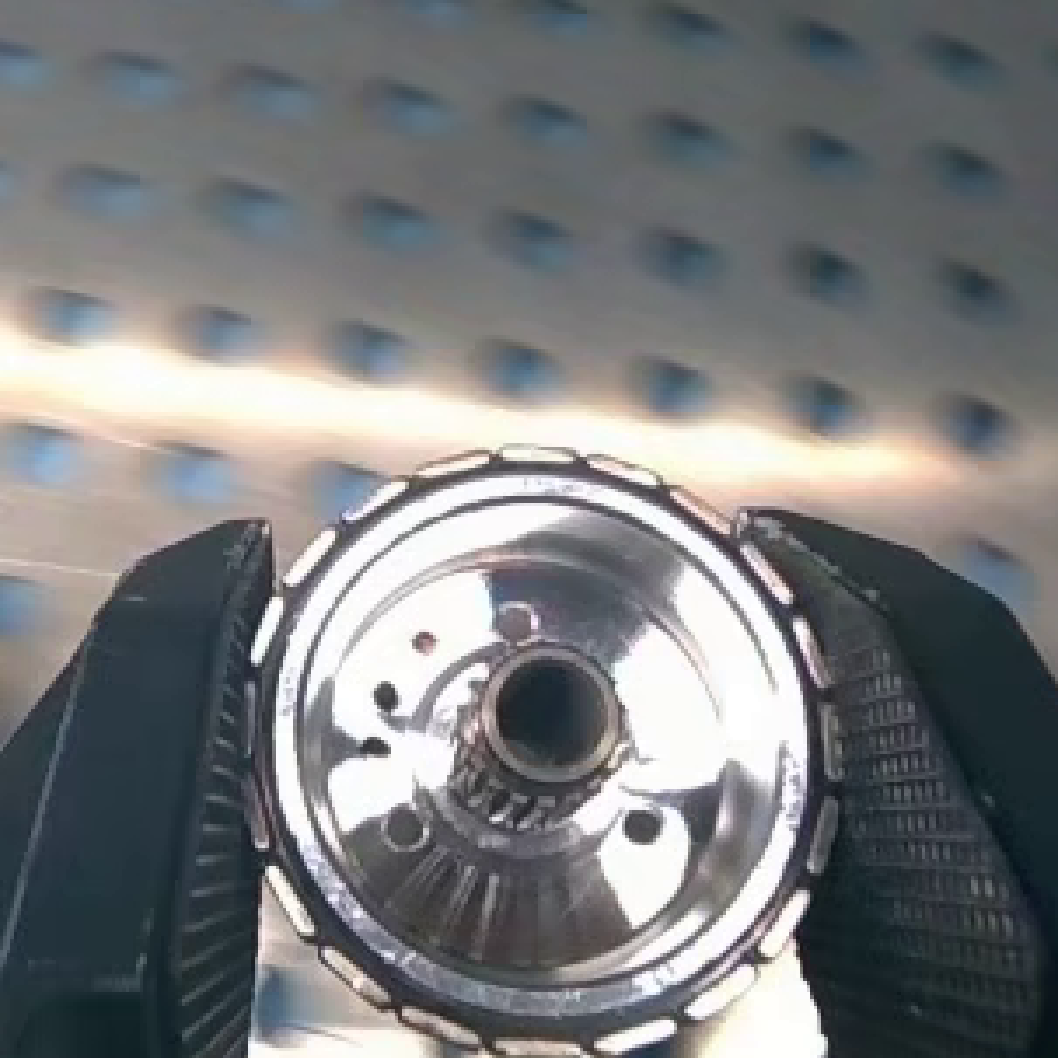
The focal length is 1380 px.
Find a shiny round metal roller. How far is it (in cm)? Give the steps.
Pixel: (546, 822)
Endpoints: (538, 451), (551, 1051)
Apparent size = √((551 − 538)² + (1051 − 451)²) = 600 px
Physical size ≈ 3.7 cm
Distance = focal length × physical size ÷ apparent size = 1380 × 3.7 ÷ 600 = 8.5 cm
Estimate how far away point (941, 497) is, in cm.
16.3
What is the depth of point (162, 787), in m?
0.070
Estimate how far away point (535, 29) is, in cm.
19.2
